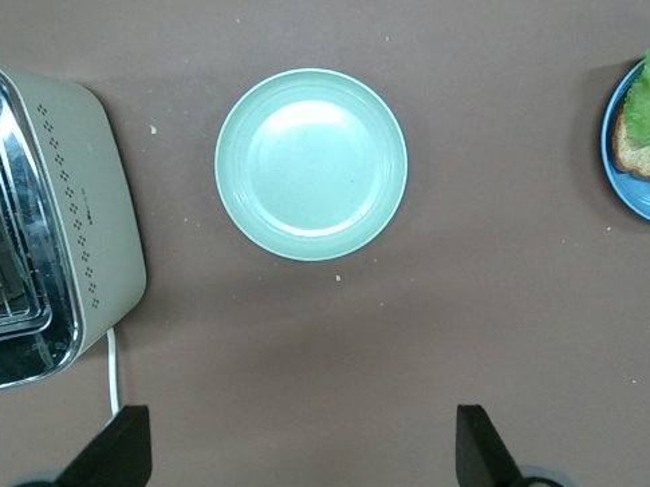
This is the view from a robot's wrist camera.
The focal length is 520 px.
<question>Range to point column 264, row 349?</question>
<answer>59.6 cm</answer>
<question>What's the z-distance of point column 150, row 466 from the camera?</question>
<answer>15.3 cm</answer>
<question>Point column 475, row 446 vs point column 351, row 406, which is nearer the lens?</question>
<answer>point column 475, row 446</answer>
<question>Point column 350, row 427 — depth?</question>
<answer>61.7 cm</answer>
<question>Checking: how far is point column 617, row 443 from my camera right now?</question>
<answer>62.9 cm</answer>
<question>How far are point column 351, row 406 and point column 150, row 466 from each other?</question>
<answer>48.2 cm</answer>
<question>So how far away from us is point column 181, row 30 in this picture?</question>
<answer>52.9 cm</answer>
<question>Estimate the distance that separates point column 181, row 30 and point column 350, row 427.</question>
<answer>48.0 cm</answer>
